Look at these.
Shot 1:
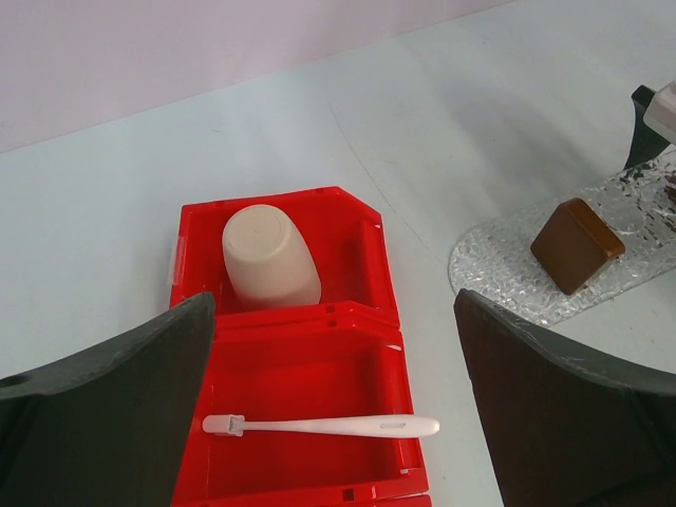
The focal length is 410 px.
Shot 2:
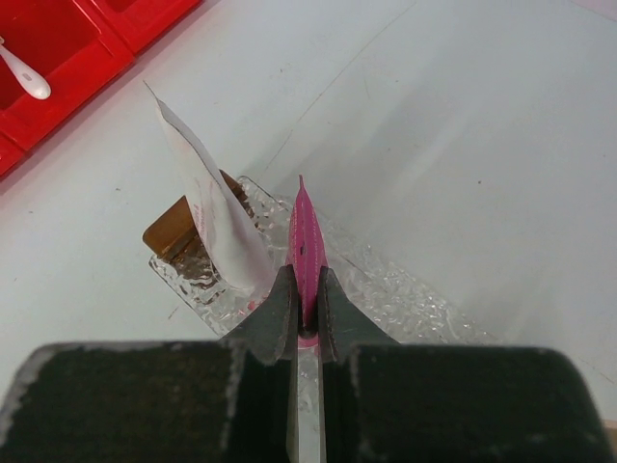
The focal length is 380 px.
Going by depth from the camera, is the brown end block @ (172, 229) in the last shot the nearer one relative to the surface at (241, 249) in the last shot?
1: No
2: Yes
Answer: 1
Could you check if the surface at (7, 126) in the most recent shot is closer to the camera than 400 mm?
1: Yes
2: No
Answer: 1
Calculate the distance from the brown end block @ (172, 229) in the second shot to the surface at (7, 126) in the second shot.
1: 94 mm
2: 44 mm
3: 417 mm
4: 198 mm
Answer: 4
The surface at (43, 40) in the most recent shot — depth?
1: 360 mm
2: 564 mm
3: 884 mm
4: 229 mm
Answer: 1
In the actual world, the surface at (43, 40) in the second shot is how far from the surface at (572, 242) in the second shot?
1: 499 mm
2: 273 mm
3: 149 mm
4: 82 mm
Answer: 1
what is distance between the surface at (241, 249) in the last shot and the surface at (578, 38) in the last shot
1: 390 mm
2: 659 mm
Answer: 1
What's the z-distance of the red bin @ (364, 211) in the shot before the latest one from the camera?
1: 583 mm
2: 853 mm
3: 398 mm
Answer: 3
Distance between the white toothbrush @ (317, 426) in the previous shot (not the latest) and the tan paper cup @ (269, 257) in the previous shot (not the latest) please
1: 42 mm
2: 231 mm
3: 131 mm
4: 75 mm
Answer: 3
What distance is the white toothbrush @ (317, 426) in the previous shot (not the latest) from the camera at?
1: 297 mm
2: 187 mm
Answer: 1
